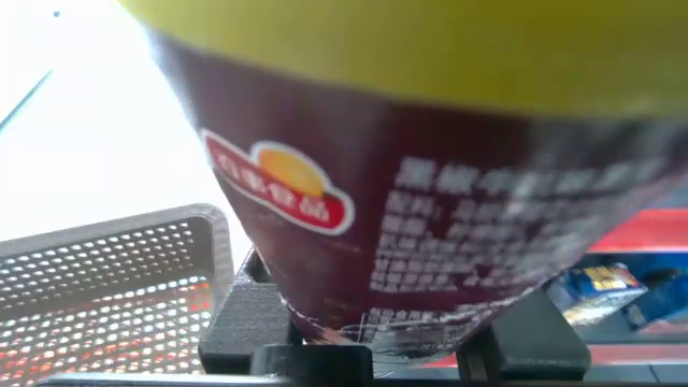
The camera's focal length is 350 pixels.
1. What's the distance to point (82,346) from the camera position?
Approximately 340mm.
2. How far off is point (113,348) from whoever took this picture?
Approximately 340mm.
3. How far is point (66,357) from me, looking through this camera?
Approximately 333mm.
